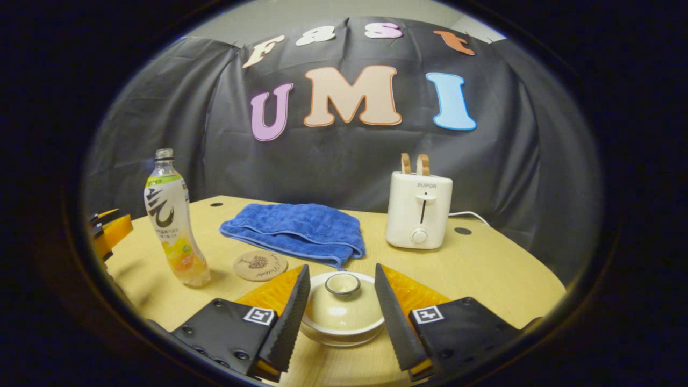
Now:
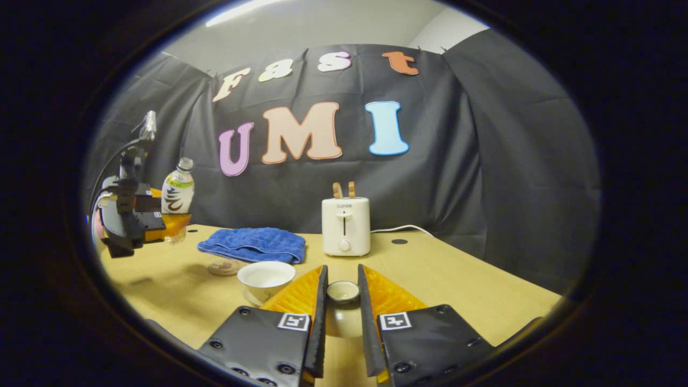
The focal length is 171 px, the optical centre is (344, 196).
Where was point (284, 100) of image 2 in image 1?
[330, 61]
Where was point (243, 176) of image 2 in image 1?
[279, 141]
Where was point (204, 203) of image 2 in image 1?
[231, 171]
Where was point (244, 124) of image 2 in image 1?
[282, 85]
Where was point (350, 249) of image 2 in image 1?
[424, 241]
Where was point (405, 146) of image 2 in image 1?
[472, 123]
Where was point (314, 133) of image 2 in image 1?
[369, 96]
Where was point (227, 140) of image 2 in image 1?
[260, 103]
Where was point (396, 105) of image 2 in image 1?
[460, 79]
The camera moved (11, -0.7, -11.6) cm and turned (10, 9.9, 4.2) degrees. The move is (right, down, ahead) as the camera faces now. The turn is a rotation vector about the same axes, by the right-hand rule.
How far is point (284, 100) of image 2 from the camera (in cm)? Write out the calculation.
Match in image 1: (330, 61)
Lens distortion: too large to triangulate
Depth ≈ 74.2 cm
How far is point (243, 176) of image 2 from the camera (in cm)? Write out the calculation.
Match in image 1: (279, 141)
Lens distortion: too large to triangulate
Depth ≈ 79.0 cm
